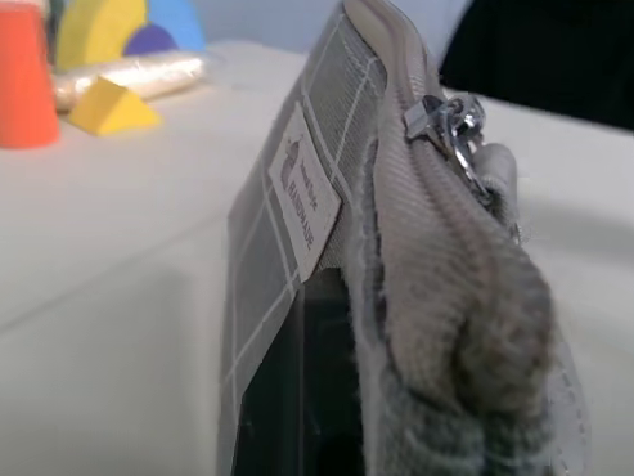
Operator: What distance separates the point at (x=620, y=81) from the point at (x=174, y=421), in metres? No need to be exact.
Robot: 0.92 metres
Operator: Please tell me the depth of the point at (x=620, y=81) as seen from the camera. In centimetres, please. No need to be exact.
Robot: 84 centimetres
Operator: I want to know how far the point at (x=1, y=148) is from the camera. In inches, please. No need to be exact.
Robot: 16 inches
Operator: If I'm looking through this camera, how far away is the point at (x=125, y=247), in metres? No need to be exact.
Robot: 0.29 metres
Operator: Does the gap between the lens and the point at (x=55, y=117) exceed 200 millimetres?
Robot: Yes
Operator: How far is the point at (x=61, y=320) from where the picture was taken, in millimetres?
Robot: 235 millimetres
